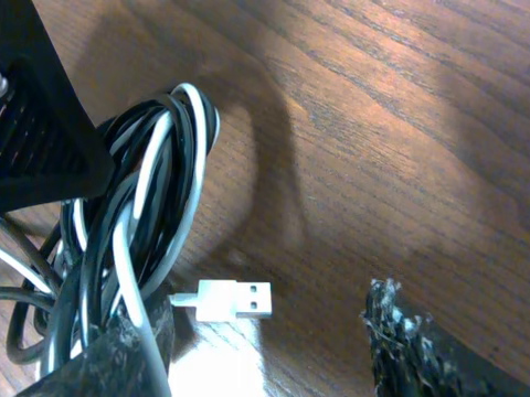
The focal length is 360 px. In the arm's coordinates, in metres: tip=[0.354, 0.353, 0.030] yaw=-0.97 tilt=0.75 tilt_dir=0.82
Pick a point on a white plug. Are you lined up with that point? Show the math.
White plug: at (233, 298)
Going straight down, the gripper lands at: (279, 323)
Error right in the picture ~ -0.015 m
Error up in the picture ~ 0.009 m
Picture right, in the arm's axes = (cos(yaw), sin(yaw)) = (cos(-0.97), sin(-0.97)) = (0.565, -0.825)
Picture up, in the arm's axes = (-sin(yaw), cos(yaw)) = (0.825, 0.565)
Move = error right * picture right + error up * picture up = -0.015 * (0.565, -0.825) + 0.009 * (0.825, 0.565) = (-0.001, 0.017) m
Target = tip + move = (0.354, 0.353) + (-0.001, 0.017) = (0.353, 0.370) m
Length of the move = sqrt((-0.001)**2 + 0.017**2) = 0.017 m
Lined up (within 0.02 m)? 0.017 < 0.02, so yes
